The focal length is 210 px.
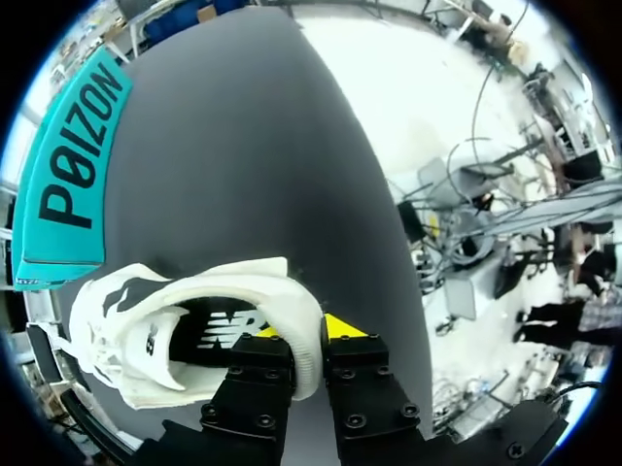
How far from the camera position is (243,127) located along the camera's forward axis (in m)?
0.212

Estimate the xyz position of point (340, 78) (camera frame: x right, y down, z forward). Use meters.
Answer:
(0.202, -1.134, 1.118)

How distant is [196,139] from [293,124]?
4.91 inches

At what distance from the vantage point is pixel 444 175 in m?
0.703

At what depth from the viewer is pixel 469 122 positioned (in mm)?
1161

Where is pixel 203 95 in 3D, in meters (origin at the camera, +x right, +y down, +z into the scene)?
(-0.159, -0.210, 0.216)

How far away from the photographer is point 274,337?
9.0cm

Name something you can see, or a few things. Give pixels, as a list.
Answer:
- white shoe (146,330)

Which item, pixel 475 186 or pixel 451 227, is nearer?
pixel 475 186

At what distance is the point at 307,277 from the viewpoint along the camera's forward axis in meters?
0.200

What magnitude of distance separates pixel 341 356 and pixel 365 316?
13.8 centimetres

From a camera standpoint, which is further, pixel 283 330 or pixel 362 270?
pixel 362 270

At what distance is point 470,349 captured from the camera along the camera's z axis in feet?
3.173

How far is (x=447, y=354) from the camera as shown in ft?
3.131

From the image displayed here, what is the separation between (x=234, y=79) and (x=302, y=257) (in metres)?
0.278

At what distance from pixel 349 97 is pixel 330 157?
1230 millimetres

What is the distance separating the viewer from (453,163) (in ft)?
2.244

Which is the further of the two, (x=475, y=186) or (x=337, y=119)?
(x=475, y=186)
